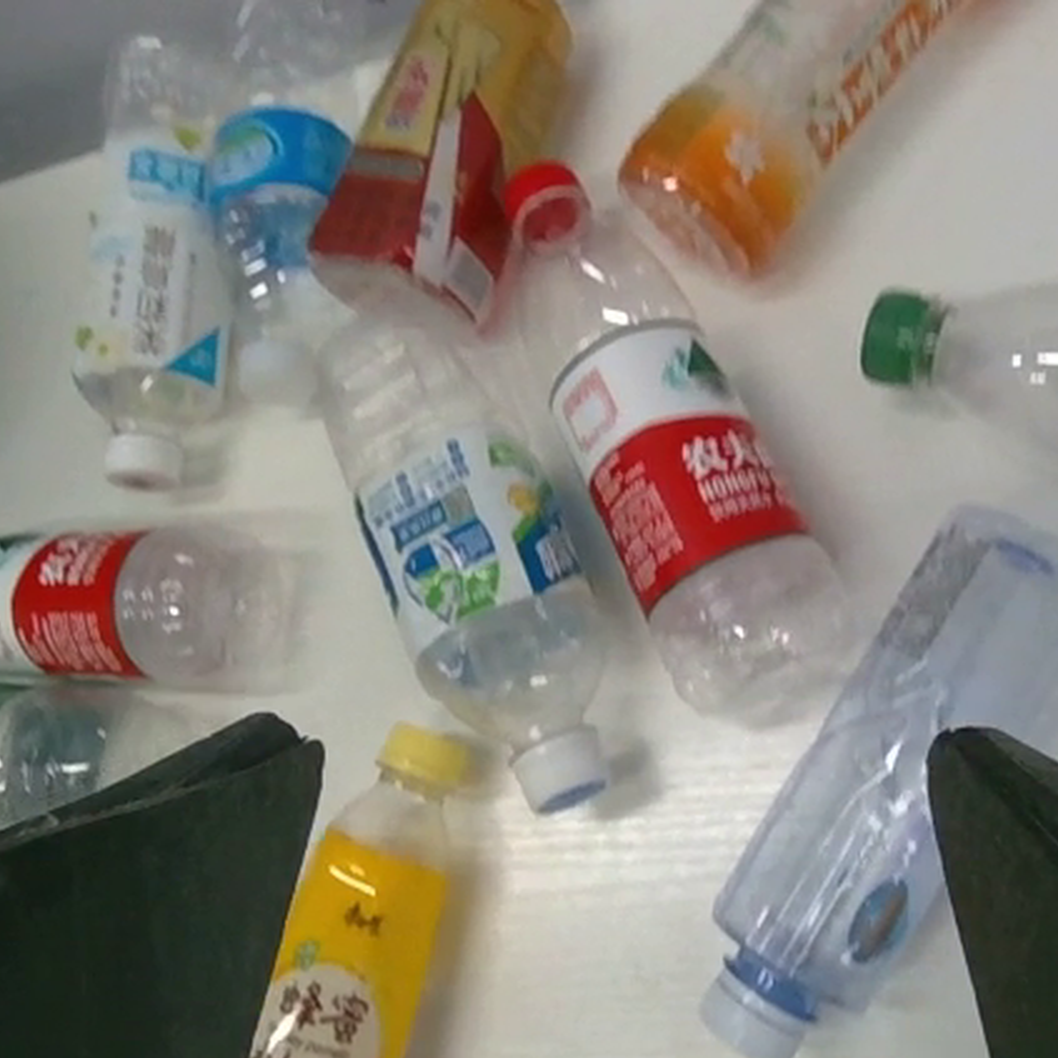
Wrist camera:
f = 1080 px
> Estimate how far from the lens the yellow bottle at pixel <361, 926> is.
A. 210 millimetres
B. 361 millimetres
B.
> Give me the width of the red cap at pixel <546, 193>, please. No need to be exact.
31 millimetres.
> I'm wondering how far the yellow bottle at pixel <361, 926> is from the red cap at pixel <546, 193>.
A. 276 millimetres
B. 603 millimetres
A.
